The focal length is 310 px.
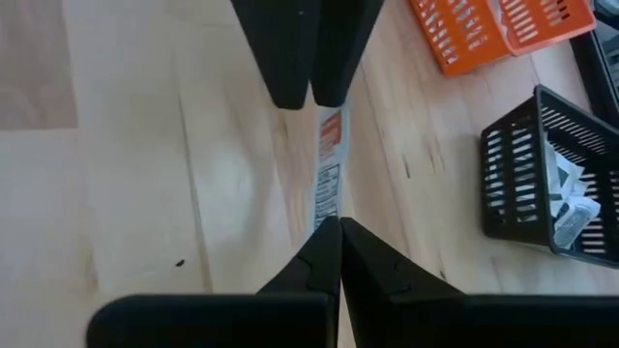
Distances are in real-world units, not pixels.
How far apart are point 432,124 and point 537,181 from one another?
0.077 metres

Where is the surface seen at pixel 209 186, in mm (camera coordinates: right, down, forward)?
(-51, 5, 155)

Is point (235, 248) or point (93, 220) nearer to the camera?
point (93, 220)

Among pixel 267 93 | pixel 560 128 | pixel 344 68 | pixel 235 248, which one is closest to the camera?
pixel 344 68

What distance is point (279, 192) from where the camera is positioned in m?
0.171

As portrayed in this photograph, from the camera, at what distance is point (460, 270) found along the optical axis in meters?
0.214

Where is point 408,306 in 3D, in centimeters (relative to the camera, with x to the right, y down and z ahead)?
(1.6, 2.1, 5.0)

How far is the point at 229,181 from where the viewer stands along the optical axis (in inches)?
6.31

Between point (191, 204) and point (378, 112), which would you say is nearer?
point (191, 204)

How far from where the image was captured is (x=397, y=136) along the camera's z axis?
0.217 metres

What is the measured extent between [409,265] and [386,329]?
16 millimetres

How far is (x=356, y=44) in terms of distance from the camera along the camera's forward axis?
9.9cm

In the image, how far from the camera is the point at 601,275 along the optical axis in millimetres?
286

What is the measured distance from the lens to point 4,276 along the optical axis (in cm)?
11.6

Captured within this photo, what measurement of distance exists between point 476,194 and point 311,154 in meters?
0.139

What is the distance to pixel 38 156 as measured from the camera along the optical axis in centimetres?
12.8

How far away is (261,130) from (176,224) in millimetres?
66

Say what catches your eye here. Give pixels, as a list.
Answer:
- white packet (329, 174)
